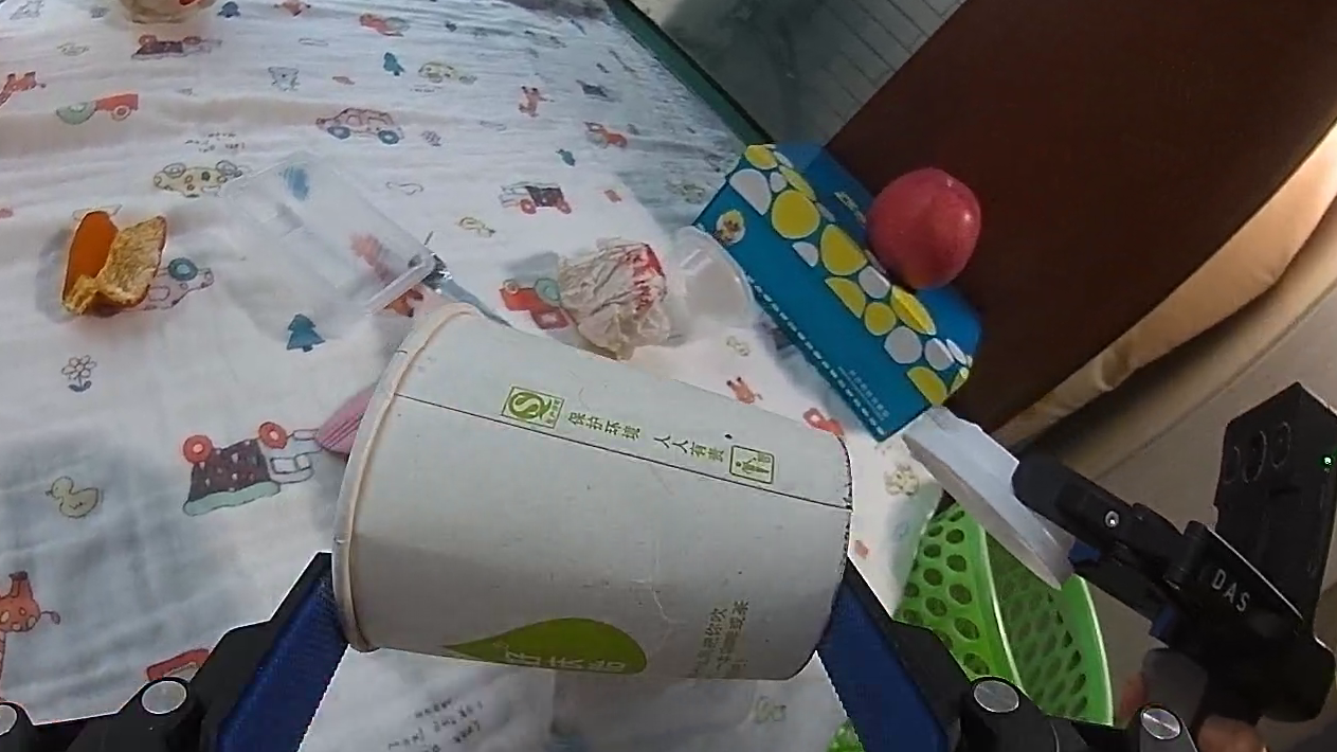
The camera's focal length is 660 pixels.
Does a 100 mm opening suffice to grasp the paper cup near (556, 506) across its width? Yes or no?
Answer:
yes
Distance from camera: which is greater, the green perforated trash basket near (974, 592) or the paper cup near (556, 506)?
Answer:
Probably the green perforated trash basket.
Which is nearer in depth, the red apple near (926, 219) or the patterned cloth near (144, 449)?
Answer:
The patterned cloth sits closer.
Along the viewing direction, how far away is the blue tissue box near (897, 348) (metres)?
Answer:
The depth is 0.405 m.
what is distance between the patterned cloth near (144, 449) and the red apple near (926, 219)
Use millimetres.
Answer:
Somewhere around 442 mm.
